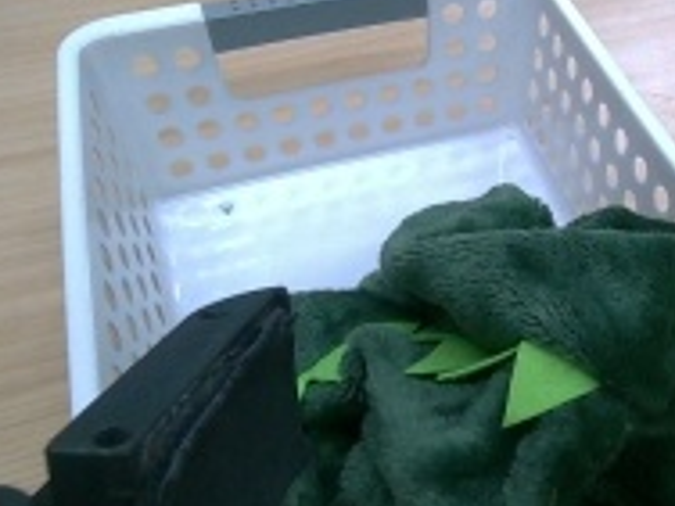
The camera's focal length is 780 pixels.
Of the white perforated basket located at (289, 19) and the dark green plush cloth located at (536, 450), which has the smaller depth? The dark green plush cloth
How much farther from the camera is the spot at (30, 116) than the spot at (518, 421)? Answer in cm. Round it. 23 cm
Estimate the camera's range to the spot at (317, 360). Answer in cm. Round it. 21 cm
